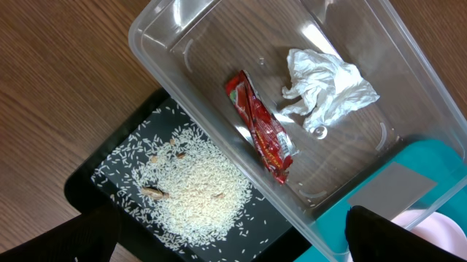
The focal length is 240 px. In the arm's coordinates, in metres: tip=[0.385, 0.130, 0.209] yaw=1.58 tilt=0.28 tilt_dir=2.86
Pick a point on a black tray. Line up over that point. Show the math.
Black tray: pixel (86, 196)
Going straight down, the gripper lands at: (223, 144)
Gap right in the picture ≈ -0.169 m
Gap up in the picture ≈ -0.085 m
Picture right, in the arm's axes = (cos(yaw), sin(yaw)) = (cos(1.58), sin(1.58)) = (-0.009, 1.000)
Picture up, in the arm's axes = (-sin(yaw), cos(yaw)) = (-1.000, -0.009)
Move = gap right × picture right + gap up × picture up = -0.169 × (-0.009, 1.000) + (-0.085) × (-1.000, -0.009) = (0.087, -0.168) m
New position = tip + move = (0.385, 0.130) + (0.087, -0.168) = (0.472, -0.038) m
Length of the move = √(0.087² + (-0.168)²) = 0.189 m
Lined up already (within 0.02 m)? 0.189 ≥ 0.02, so no
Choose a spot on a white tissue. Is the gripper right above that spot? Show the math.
White tissue: pixel (331, 86)
Going straight down, the gripper lands at: (223, 144)
Gap right in the picture ≈ 0.113 m
Gap up in the picture ≈ 0.052 m
Picture right, in the arm's axes = (cos(yaw), sin(yaw)) = (cos(1.58), sin(1.58)) = (-0.009, 1.000)
Picture up, in the arm's axes = (-sin(yaw), cos(yaw)) = (-1.000, -0.009)
Move = gap right × picture right + gap up × picture up = 0.113 × (-0.009, 1.000) + 0.052 × (-1.000, -0.009) = (-0.053, 0.113) m
New position = tip + move = (0.385, 0.130) + (-0.053, 0.113) = (0.332, 0.243) m
Length of the move = √((-0.053)² + 0.113²) = 0.125 m
Lined up (within 0.02 m)? 0.125 ≥ 0.02, so no
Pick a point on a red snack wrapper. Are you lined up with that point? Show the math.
Red snack wrapper: pixel (274, 146)
Going straight down, the gripper lands at: (223, 144)
Gap right in the picture ≈ 0.064 m
Gap up in the picture ≈ -0.019 m
Picture right, in the arm's axes = (cos(yaw), sin(yaw)) = (cos(1.58), sin(1.58)) = (-0.009, 1.000)
Picture up, in the arm's axes = (-sin(yaw), cos(yaw)) = (-1.000, -0.009)
Move = gap right × picture right + gap up × picture up = 0.064 × (-0.009, 1.000) + (-0.019) × (-1.000, -0.009) = (0.018, 0.064) m
New position = tip + move = (0.385, 0.130) + (0.018, 0.064) = (0.403, 0.194) m
Length of the move = √(0.018² + 0.064²) = 0.066 m
Lined up (within 0.02 m)? 0.066 ≥ 0.02, so no
